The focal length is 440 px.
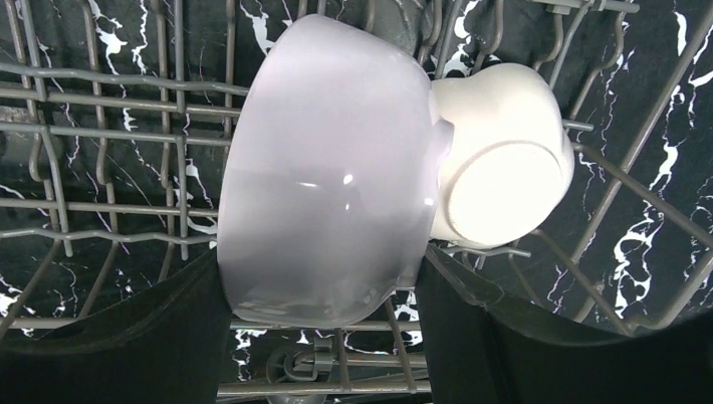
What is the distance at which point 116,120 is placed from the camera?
198 millimetres

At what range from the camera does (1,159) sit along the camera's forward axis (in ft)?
0.656

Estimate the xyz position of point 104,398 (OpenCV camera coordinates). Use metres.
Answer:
(-0.036, 0.028, 0.059)

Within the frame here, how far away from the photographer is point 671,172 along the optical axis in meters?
0.269

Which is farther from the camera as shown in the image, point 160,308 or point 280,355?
point 280,355

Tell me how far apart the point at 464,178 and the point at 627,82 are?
0.382ft

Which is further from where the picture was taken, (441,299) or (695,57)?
(695,57)

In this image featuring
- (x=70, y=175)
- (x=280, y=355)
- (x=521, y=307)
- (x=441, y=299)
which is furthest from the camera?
(x=280, y=355)

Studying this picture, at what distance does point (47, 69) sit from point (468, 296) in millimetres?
190

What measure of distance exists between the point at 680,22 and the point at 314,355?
0.946 feet

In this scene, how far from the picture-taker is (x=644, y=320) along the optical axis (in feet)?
1.134

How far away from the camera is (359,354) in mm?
320

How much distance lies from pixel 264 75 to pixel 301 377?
26.7 centimetres

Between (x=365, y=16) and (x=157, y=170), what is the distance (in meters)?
0.127

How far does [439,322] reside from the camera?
117mm

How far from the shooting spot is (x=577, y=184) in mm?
263

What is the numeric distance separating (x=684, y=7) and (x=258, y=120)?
0.219 metres

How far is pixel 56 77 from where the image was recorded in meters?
0.177

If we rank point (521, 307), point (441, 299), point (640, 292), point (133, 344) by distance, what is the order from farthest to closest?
point (640, 292) > point (441, 299) > point (521, 307) > point (133, 344)

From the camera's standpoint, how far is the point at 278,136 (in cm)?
11.4

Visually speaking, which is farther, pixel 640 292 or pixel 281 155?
pixel 640 292

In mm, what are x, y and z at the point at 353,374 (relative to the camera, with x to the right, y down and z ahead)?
(-3, 133, 338)

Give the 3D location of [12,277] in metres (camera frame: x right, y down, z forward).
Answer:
(-0.198, 0.044, 0.238)
